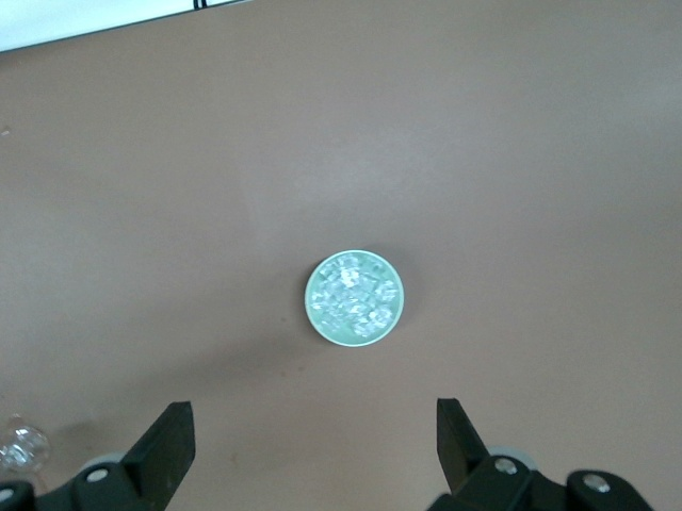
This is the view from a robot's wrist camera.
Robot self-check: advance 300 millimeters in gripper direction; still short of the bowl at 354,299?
yep
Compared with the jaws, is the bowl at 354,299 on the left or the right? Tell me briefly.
I'd say right.
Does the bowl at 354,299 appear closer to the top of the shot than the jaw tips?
Yep.
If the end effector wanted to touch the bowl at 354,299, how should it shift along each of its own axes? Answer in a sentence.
Go 30 millimeters to the right, 49 millimeters down and 418 millimeters forward.
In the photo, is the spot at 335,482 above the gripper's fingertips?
Nope.
